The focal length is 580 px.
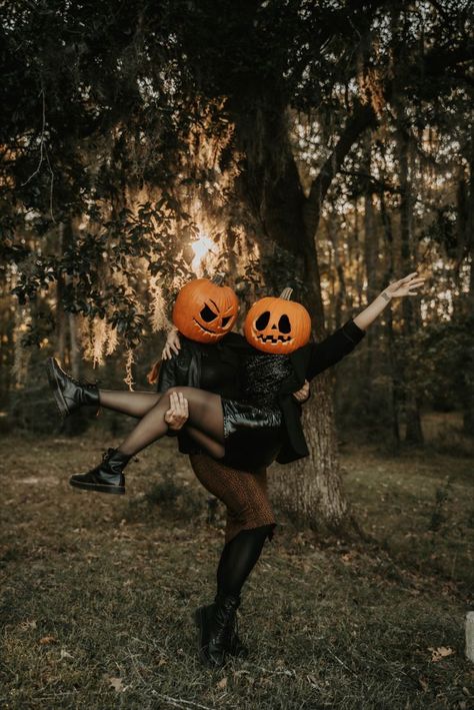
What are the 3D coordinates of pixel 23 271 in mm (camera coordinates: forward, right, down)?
(4625, -1716, -675)

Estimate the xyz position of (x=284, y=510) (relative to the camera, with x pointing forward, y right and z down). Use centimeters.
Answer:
(693, 57, 188)

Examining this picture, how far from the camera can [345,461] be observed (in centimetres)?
1412

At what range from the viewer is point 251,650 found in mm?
3750

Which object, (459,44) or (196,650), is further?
(459,44)

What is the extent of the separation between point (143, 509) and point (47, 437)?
8477 millimetres

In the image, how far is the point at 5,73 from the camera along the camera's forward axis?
15.5 feet

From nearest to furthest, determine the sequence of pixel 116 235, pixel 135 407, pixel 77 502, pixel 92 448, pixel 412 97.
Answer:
pixel 135 407, pixel 116 235, pixel 412 97, pixel 77 502, pixel 92 448

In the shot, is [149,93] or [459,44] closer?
[149,93]

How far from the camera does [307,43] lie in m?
5.73

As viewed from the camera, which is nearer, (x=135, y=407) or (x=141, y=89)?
(x=135, y=407)

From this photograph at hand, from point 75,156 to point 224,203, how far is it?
1.47 metres

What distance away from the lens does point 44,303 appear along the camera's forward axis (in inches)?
704

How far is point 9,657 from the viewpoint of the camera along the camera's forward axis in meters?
3.33

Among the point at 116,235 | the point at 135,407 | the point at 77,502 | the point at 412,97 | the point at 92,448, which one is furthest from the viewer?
the point at 92,448

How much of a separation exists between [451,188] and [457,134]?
187 centimetres

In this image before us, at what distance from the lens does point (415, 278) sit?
394 centimetres

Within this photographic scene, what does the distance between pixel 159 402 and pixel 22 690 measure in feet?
5.46

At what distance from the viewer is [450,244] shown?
814 cm

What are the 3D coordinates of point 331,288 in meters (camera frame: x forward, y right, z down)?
(26.64, 4.37, -3.10)

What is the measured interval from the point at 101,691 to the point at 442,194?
768cm

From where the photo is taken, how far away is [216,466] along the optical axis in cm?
362

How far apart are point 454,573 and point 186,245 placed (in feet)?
16.2
